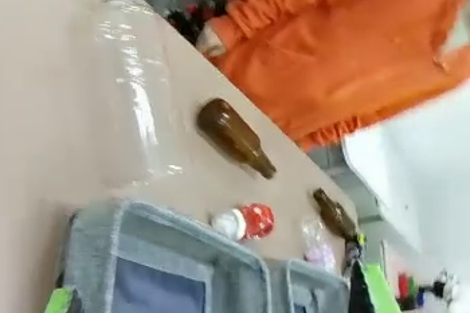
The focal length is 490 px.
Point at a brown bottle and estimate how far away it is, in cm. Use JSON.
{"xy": [218, 120], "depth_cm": 71.0}
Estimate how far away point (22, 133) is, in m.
0.441
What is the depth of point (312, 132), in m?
1.171
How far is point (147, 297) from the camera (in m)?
0.524
